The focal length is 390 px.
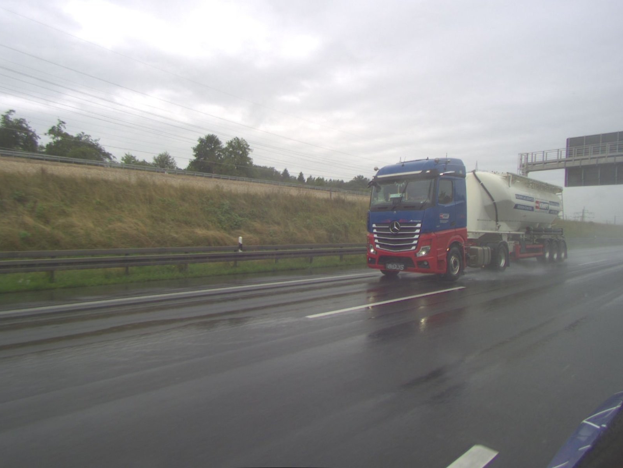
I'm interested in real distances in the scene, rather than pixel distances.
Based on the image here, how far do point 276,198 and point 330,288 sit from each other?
1621cm

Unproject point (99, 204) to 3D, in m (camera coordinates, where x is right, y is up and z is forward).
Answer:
(-9.32, 1.26, 16.42)

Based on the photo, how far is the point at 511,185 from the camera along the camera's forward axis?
15594 mm

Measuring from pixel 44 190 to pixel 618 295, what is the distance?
1950cm

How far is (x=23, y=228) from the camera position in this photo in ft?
41.7

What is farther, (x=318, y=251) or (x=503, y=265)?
(x=318, y=251)

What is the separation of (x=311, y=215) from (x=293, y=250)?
871 centimetres

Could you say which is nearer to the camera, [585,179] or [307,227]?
[307,227]

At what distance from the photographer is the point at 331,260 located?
1725 centimetres

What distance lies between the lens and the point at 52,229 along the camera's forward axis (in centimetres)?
1248

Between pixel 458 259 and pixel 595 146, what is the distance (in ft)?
115

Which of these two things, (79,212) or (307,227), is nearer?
(79,212)

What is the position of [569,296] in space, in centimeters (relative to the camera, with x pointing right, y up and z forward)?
(588, -137, 929)

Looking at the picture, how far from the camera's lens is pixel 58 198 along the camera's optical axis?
613 inches

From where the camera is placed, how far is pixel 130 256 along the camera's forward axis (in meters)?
13.8

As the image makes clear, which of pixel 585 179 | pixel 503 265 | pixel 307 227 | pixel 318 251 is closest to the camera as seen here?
pixel 503 265

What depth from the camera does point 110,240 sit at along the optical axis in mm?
13751

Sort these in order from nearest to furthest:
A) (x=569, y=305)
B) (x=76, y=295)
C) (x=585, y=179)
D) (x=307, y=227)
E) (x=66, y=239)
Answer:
(x=569, y=305), (x=76, y=295), (x=66, y=239), (x=307, y=227), (x=585, y=179)

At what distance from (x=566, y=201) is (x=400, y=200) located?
1300cm

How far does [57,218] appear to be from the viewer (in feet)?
45.7

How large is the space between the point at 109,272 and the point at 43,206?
5.34 m

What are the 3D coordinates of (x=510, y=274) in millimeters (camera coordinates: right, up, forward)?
(6566, -1289, 13326)

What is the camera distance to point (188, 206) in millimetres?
19111
